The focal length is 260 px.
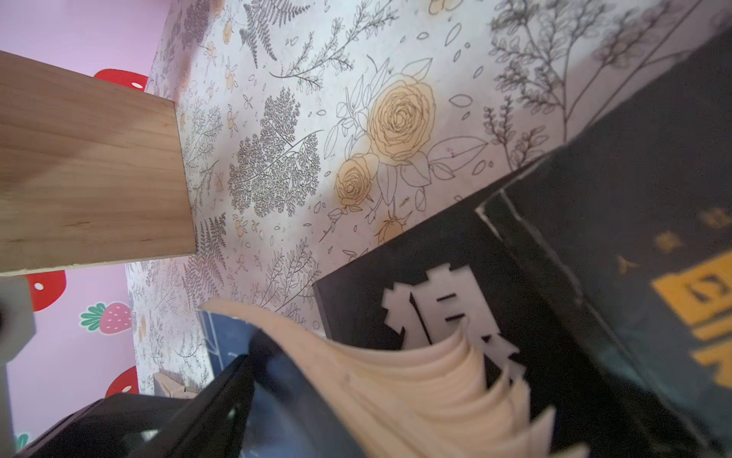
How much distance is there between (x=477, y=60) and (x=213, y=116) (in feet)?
0.877

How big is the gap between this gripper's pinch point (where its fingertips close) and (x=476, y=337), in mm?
44

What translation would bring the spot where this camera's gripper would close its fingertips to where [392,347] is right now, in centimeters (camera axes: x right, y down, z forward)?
(1.4, 0.2, 2.3)

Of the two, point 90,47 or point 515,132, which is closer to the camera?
point 515,132

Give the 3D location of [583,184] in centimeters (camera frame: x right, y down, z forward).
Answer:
(5.4, -0.9, 6.2)

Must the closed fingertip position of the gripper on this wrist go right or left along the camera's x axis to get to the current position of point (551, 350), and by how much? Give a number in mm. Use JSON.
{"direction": "right", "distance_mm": 58}

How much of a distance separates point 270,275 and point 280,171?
0.079 m

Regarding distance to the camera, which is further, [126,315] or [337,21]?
[126,315]

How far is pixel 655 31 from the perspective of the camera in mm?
76

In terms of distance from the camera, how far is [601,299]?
0.061 m

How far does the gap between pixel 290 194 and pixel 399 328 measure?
0.121 metres

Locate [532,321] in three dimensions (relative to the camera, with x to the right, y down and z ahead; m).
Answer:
(0.055, 0.029, 0.082)

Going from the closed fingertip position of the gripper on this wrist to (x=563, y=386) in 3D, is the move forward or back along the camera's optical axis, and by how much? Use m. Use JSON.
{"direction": "back", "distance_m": 0.018}

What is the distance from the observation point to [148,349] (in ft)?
1.562

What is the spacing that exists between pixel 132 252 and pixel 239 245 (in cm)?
12.2

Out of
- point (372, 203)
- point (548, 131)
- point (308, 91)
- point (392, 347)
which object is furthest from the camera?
point (308, 91)

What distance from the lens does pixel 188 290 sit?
337mm

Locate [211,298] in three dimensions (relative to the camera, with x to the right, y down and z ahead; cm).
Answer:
(-16.9, 7.7, 28.8)

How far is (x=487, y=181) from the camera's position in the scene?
0.106 meters

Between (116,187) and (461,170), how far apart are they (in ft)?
1.111

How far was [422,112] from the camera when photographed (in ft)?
0.404

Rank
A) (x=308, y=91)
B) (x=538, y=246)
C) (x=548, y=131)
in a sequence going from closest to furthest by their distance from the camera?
(x=538, y=246), (x=548, y=131), (x=308, y=91)

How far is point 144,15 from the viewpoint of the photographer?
1.353 feet

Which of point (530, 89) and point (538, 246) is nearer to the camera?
point (538, 246)

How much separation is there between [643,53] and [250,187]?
0.238 metres

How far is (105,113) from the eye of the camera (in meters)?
0.283

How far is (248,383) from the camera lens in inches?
3.65
